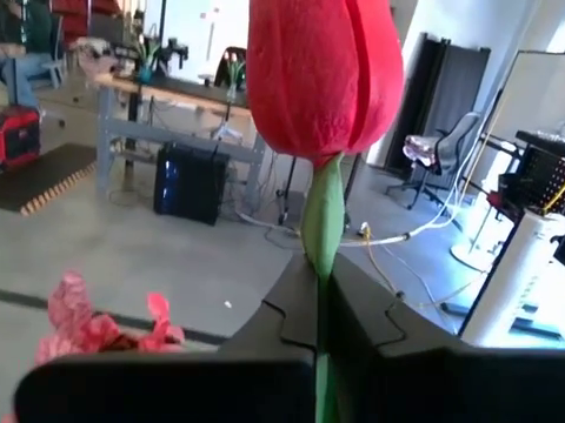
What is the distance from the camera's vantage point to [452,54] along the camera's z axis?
14.590ft

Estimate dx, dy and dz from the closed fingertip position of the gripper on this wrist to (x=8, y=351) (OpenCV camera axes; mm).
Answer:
(-1110, 548, 1397)

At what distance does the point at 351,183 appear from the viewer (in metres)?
3.44

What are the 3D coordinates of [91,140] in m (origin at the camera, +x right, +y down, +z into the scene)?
(-1.990, -0.742, 3.924)

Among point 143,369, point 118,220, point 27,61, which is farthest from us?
point 27,61

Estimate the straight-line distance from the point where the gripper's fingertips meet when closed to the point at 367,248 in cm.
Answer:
295.4

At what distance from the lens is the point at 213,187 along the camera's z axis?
2810 millimetres

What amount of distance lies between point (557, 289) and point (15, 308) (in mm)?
3662

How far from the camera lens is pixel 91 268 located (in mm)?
2096

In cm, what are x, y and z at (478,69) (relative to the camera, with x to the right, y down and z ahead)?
(230.5, -167.3, 453.8)

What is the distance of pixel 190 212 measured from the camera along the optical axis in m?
2.88

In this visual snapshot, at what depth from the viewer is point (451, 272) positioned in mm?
2919

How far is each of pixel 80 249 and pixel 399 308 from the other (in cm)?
247.8

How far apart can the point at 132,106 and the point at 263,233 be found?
1.44 m

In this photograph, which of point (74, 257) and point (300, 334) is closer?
point (300, 334)

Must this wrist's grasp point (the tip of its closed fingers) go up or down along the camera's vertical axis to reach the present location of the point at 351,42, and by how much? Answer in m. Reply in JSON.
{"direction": "up", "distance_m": 0.056}

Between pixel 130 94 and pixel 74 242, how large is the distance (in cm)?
129.3

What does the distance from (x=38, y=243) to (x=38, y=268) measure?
0.878ft

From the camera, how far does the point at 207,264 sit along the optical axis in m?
2.35

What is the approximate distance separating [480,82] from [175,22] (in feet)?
11.59

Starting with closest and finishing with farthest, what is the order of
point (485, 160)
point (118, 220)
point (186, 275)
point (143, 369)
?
point (143, 369)
point (186, 275)
point (118, 220)
point (485, 160)

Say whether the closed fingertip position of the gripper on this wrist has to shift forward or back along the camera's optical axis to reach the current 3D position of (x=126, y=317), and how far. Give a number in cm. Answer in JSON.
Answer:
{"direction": "forward", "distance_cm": 169.2}

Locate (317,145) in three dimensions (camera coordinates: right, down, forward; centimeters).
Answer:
(0.8, -1.6, 9.0)

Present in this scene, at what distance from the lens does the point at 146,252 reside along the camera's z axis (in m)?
2.35

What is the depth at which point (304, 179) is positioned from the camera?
3.77m

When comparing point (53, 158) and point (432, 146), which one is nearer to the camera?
point (53, 158)

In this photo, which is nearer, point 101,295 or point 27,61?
point 101,295
